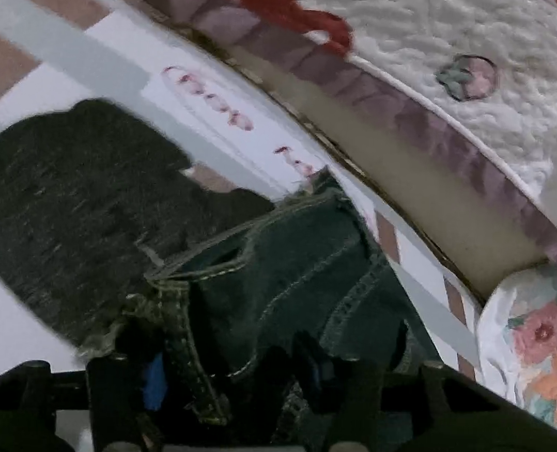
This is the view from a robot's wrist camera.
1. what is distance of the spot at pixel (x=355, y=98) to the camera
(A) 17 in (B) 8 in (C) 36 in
A
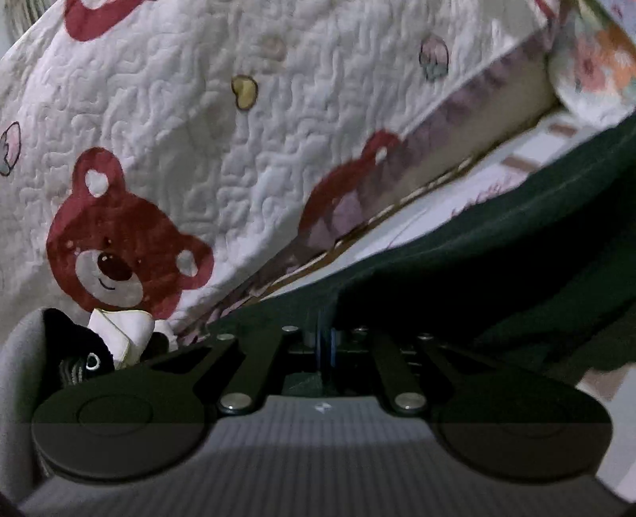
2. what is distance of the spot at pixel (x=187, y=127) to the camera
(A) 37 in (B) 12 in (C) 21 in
B
